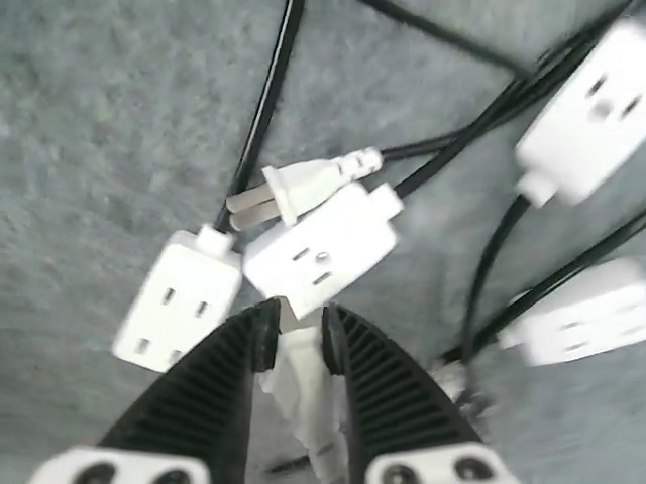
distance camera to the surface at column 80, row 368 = 18.1 cm.
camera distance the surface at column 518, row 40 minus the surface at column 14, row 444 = -3.7 cm.
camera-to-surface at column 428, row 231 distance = 17.6 cm.
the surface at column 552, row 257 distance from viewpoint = 19.0 cm.
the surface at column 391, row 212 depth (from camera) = 15.3 cm.
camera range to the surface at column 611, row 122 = 14.3 cm.
